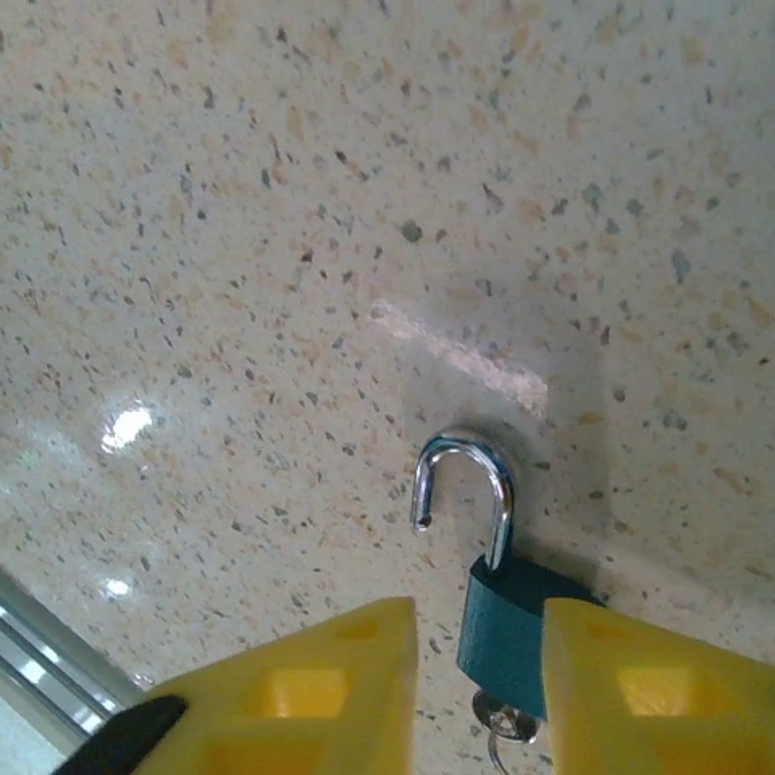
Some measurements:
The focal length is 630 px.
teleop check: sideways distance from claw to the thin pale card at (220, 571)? I can't tell, because I don't see any thin pale card.
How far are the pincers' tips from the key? approximately 49 millimeters
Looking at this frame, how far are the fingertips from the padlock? approximately 19 millimeters
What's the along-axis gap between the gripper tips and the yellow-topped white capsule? I can't spot any yellow-topped white capsule.
